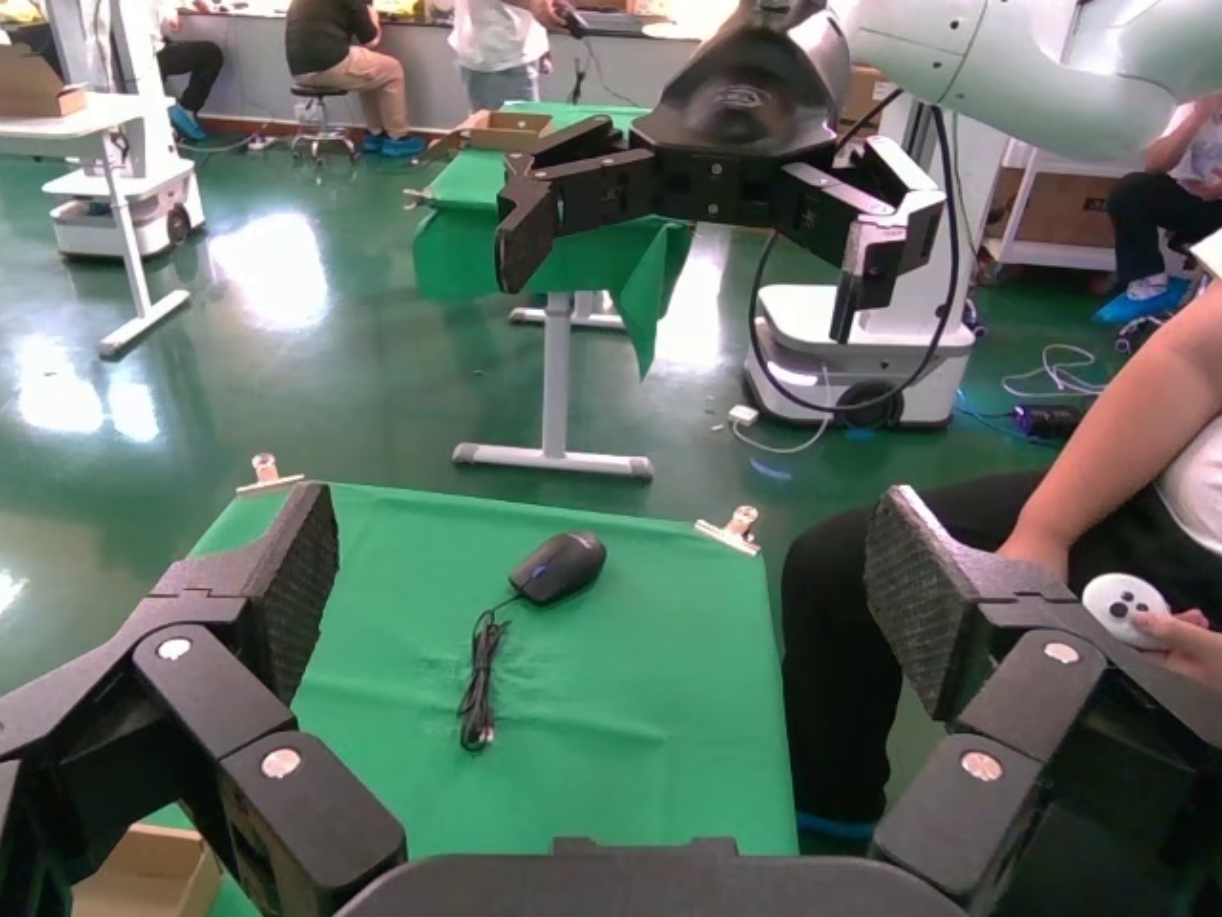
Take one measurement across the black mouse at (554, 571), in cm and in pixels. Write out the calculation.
Actual size: about 9.7 cm
Endpoints: (522, 593), (600, 541)
Size in the image = sqrt((600 - 522)^2 + (593 - 541)^2) = 94 px
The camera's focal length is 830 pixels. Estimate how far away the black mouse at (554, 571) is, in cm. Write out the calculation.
Distance from the camera = focal length * actual size / size in the image = 830 * 9.7 / 94 = 85.6 cm
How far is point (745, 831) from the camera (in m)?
0.611
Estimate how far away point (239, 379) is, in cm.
266.3
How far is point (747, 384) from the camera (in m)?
2.605
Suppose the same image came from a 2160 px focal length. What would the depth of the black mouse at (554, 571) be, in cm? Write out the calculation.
Distance from the camera = focal length * actual size / size in the image = 2160 * 9.7 / 94 = 222.9 cm
